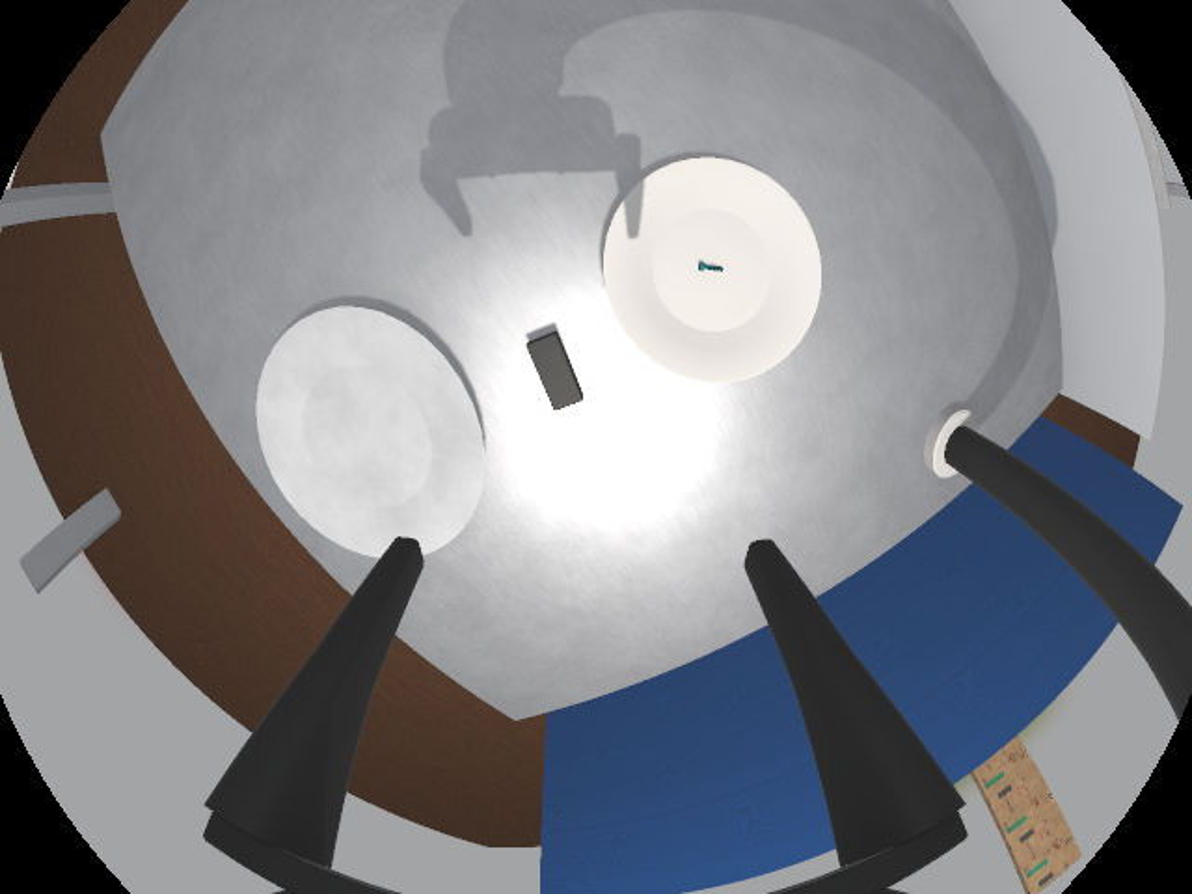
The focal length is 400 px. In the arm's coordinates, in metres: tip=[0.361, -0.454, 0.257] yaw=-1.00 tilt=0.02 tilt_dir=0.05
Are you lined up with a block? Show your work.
Block: pixel (555, 371)
Where the gripper would land: (582, 363)
Gap right in the image ≈ -0.020 m
Gap up in the image ≈ -0.003 m
Image right, in the arm's axes = (cos(yaw), sin(yaw)) = (cos(-1.00), sin(-1.00)) = (0.540, -0.841)
Image up, in the arm's axes = (-sin(yaw), cos(yaw)) = (0.841, 0.540)
Move = gap right · image right + gap up · image up = -0.020 · (0.540, -0.841) + (-0.003) · (0.841, 0.540) = (-0.013, 0.015) m
Target = tip + move = (0.361, -0.454) + (-0.013, 0.015) = (0.348, -0.439) m
Length of the move = √((-0.013)² + 0.015²) = 0.01985 m
Lined up (within 0.02 m)? 0.01985 < 0.02, so yes
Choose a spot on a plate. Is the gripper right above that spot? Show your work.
Plate: pixel (712, 304)
Where the gripper would land: (582, 363)
Gap right in the image ≈ 0.104 m
Gap up in the image ≈ 0.052 m
Image right, in the arm's axes = (cos(yaw), sin(yaw)) = (cos(-1.00), sin(-1.00)) = (0.540, -0.841)
Image up, in the arm's axes = (-sin(yaw), cos(yaw)) = (0.841, 0.540)
Move = gap right · image right + gap up · image up = 0.104 · (0.540, -0.841) + 0.052 · (0.841, 0.540) = (0.100, -0.059) m
Target = tip + move = (0.361, -0.454) + (0.100, -0.059) = (0.461, -0.513) m
Length of the move = √(0.100² + (-0.059)²) = 0.116 m
Lined up (within 0.02 m)? 0.116 ≥ 0.02, so no
